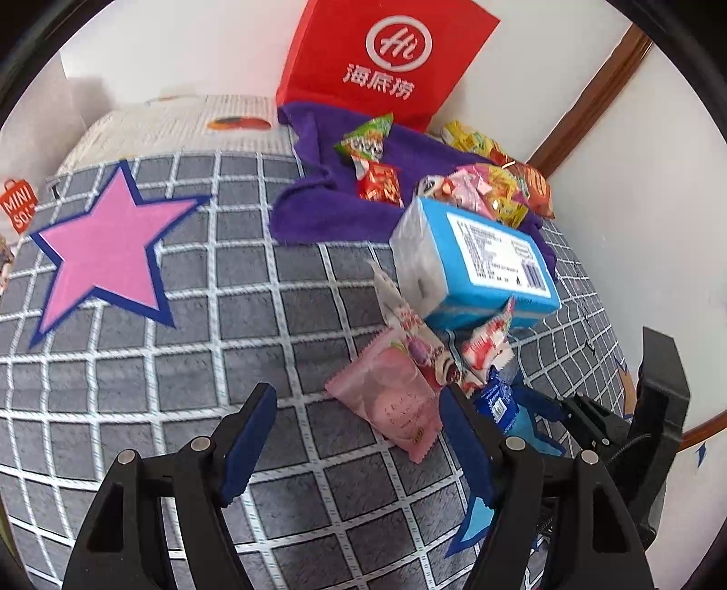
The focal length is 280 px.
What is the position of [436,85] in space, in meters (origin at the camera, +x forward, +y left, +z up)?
(0.277, -0.107, 0.319)

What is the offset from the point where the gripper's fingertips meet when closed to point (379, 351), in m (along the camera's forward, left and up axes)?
(0.035, -0.012, 0.014)

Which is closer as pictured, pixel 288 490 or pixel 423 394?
pixel 288 490

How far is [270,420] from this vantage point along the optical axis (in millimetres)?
103

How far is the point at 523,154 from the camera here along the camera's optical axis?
1.912ft

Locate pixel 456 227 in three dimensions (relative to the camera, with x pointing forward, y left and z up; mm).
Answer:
(191, -72, 65)

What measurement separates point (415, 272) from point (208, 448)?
17.3 centimetres

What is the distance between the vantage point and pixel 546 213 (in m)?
0.463

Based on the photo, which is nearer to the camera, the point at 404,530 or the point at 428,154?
the point at 404,530

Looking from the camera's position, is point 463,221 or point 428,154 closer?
point 463,221

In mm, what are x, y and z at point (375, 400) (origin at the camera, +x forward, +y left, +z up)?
(158, -10, -50)

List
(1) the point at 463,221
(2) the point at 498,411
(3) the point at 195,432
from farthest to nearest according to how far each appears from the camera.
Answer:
(1) the point at 463,221, (2) the point at 498,411, (3) the point at 195,432

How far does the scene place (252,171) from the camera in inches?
8.79

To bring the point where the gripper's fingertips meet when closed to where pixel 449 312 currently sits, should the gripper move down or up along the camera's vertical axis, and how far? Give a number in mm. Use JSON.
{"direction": "up", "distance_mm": 36}

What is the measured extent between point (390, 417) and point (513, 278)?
0.142 m

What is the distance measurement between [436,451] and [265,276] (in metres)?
0.165

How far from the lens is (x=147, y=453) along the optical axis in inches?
4.08

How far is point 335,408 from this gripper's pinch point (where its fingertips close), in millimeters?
37

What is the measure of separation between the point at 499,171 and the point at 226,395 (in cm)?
40.8

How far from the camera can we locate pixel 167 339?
13.7 centimetres

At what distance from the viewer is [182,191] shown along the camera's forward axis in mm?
186

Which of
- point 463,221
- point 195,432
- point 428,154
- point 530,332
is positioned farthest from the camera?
point 428,154

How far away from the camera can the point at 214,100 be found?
10.89 inches

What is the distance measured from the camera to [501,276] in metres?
0.189

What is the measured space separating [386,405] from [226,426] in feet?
0.324

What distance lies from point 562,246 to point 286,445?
1.991 feet

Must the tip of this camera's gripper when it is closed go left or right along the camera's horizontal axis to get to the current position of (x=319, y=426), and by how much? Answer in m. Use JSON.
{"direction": "left", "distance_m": 0.022}
